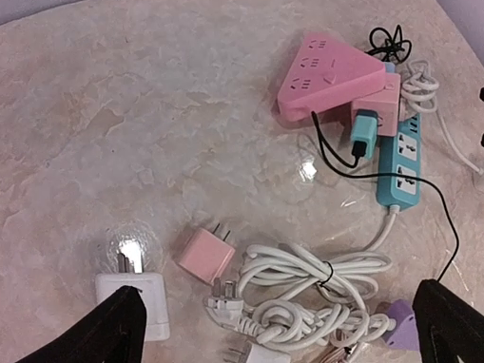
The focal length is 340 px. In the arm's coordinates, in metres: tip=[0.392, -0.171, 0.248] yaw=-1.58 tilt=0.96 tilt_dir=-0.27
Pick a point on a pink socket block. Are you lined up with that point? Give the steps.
Pink socket block: at (383, 102)
Spot straight below the gripper: (191, 295)
Offset right in the picture ≈ 0.197 m
Offset up in the picture ≈ 0.211 m
Picture right, in the arm's axes = (cos(yaw), sin(yaw)) = (cos(-1.58), sin(-1.58)) = (-0.009, -1.000)
Picture up, in the arm's axes = (-sin(yaw), cos(yaw)) = (1.000, -0.009)
Move = offset right × picture right + offset up × picture up = 0.197 × (-0.009, -1.000) + 0.211 × (1.000, -0.009) = (0.209, -0.199) m
Goal = tip + move = (0.392, -0.171) + (0.209, -0.199) = (0.601, -0.370) m
Distance to move = √(0.209² + (-0.199)²) = 0.289 m
Lined up (within 0.02 m)? 0.289 ≥ 0.02, so no
